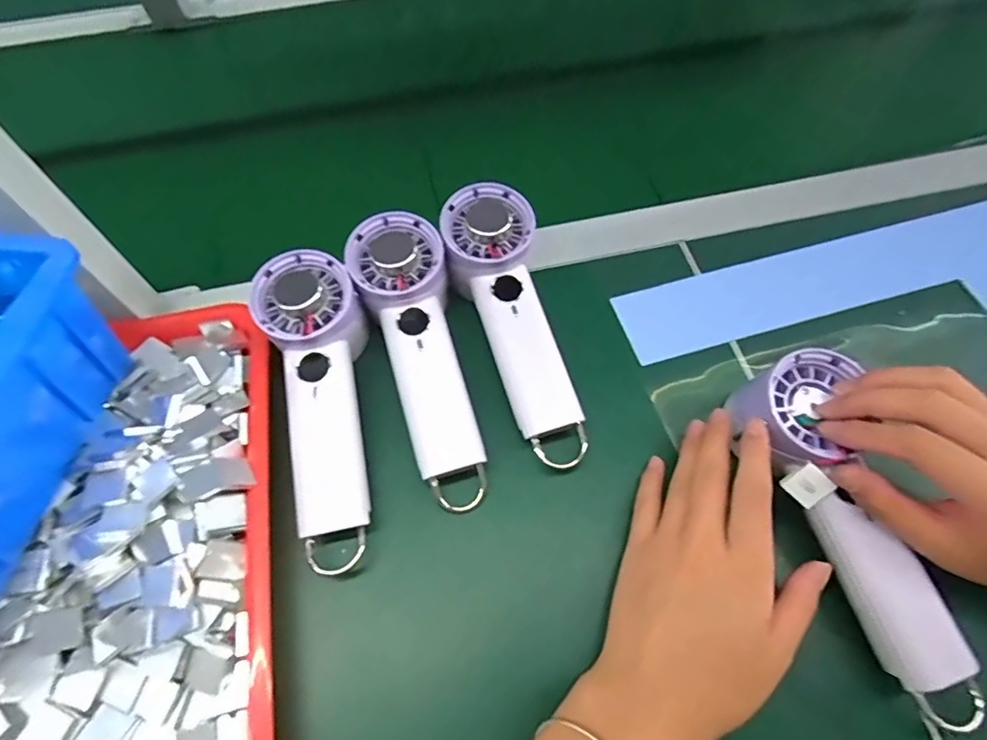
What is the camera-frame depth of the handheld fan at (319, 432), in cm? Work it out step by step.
Opposite edges: (288, 251), (355, 568)
Real span across the view ≈ 20.1 cm
Span in pixels = √((355 - 288)² + (568 - 251)²) = 324 px
Focal length ≈ 530 px
Distance from the camera = focal length · real span / span in pixels = 530 · 20.1 / 324 = 32.9 cm
